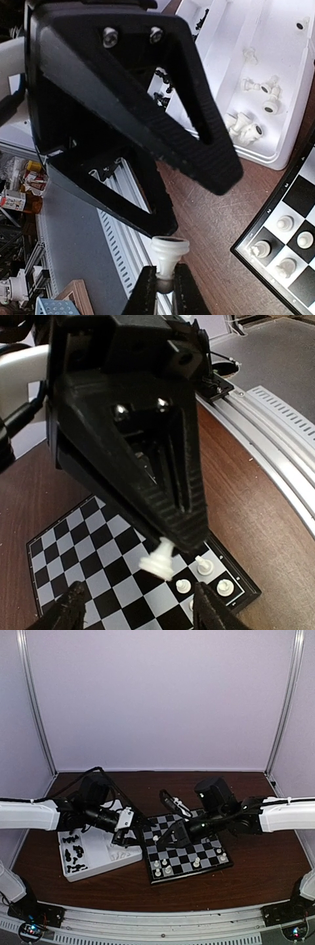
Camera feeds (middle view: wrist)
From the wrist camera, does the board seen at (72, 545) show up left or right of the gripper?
left
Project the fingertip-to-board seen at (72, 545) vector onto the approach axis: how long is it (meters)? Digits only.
0.191
